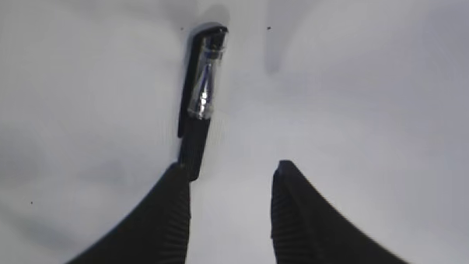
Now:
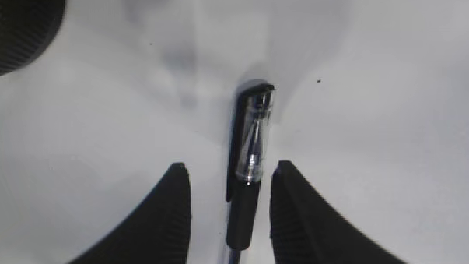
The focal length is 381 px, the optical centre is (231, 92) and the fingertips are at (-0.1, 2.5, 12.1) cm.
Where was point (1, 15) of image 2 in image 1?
out of view
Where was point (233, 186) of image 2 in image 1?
[185, 122]
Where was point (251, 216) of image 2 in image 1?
[200, 150]
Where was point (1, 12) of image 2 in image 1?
out of view
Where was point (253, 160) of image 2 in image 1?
[205, 98]
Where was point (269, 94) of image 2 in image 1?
[222, 36]
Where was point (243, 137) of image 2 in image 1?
[196, 75]
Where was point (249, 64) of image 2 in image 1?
[209, 6]
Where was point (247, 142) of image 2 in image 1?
[200, 80]
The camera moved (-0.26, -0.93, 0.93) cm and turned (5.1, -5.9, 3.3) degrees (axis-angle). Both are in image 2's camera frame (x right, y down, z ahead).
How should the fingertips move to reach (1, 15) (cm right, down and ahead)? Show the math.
Match in image 1: out of view, so can't triangulate
Depth by eye ≈ 11.5 cm
Right of the camera = (x − centre x) × depth / focal length = (1 − 231) × 11.5 / 381 = -6.9 cm
Down from the camera = (y − centre y) × depth / focal length = (15 − 92) × 11.5 / 381 = -2.3 cm
From the fingertips = (right, down, depth) − fingertips = (-6.9, -2.3, 11.5) − (-0.1, 2.5, 12.1) = (-6.8, -4.8, -0.6) cm
Between the fingers? no
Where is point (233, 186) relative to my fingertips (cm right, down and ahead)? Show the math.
Match in image 1: (185, 122)
Lens distortion: small
Corrected for the turn = (185, 122) rotated by (-5.1, 5.9, -3.3) degrees = (227, 158)
Disparity in y = 158 − 186 = -28 px
Pixels from centre = 158 − 92 = 66 px
Depth = (focal length × move down − pixels from centre × move ahead) / disparity = (381 × (-0.93) − 66 × 0.93) / (-28) = (-354.33 − 61.38) / (-28) = -415.71 / (-28) = 14.8 cm
Right of the camera = (x − centre x) × depth / focal length = (233 − 231) × 14.8 / 381 = 0.1 cm
Down from the camera = (y − centre y) × depth / focal length = (186 − 92) × 14.8 / 381 = 3.7 cm
From the fingertips = (right, down, depth) − fingertips = (0.1, 3.7, 14.8) − (-0.1, 2.5, 12.1) = (0.2, 1.2, 2.7) cm
Between the fingers? no
